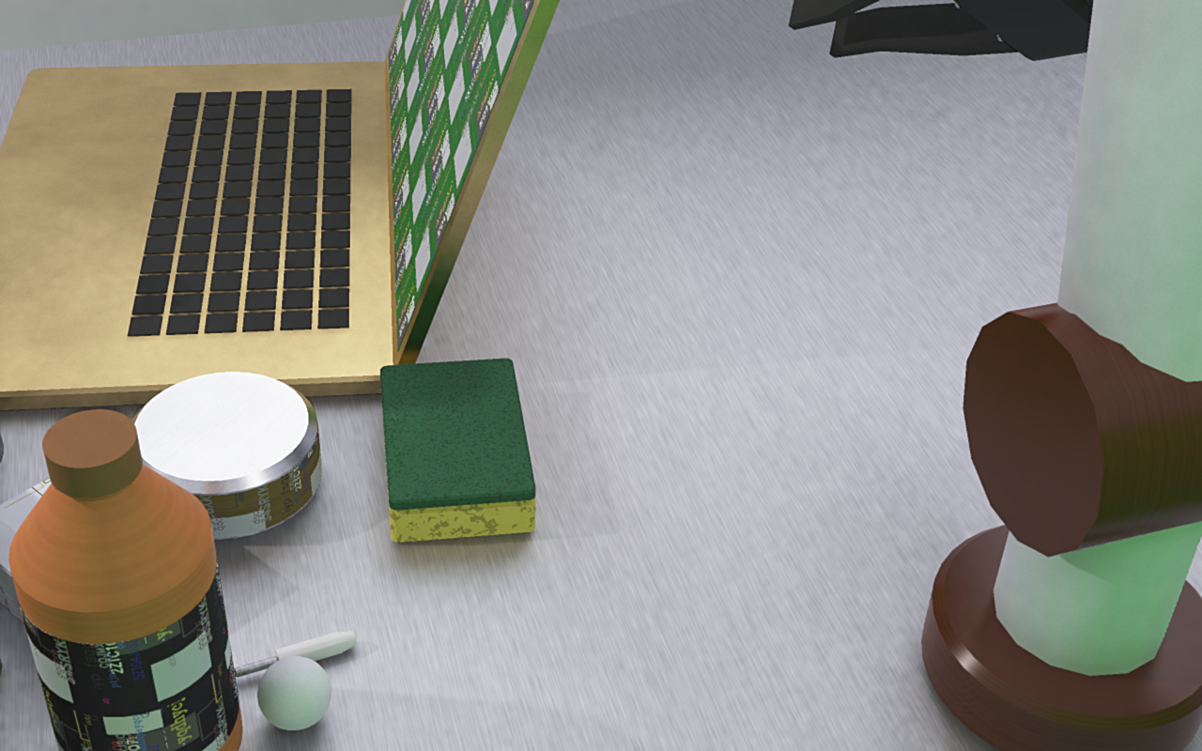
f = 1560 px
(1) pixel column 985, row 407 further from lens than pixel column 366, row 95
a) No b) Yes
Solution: a
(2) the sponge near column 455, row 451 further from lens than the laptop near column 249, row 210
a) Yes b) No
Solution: b
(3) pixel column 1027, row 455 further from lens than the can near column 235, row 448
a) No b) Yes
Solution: a
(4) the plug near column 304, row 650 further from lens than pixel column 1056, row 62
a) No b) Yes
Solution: a
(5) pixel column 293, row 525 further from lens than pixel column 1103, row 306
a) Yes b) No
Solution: a
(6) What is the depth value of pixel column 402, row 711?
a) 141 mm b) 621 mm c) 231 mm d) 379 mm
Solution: b
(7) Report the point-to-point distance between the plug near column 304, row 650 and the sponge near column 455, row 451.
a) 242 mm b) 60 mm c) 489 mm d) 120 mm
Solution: d
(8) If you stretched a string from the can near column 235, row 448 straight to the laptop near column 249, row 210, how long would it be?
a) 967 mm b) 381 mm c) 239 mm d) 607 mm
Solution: c
